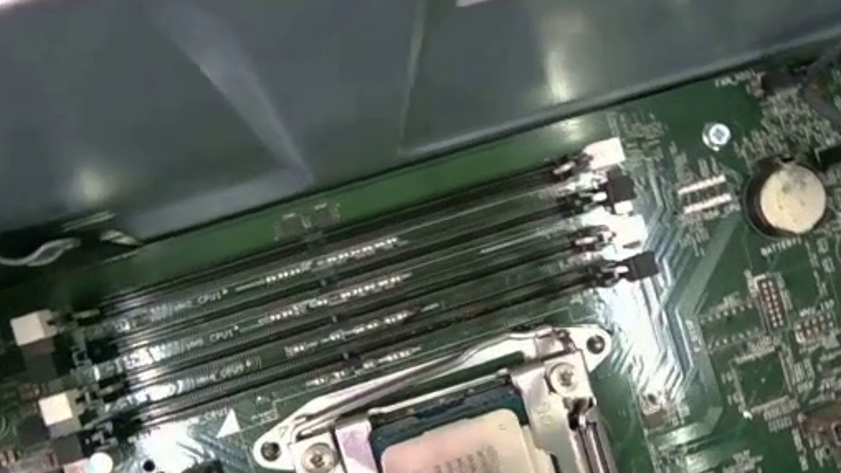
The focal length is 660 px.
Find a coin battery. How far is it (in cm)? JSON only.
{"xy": [785, 195], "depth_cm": 18.4}
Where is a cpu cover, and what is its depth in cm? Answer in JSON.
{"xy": [341, 460], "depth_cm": 17.5}
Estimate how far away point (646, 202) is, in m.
0.19
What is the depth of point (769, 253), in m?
0.19
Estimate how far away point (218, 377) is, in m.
0.17
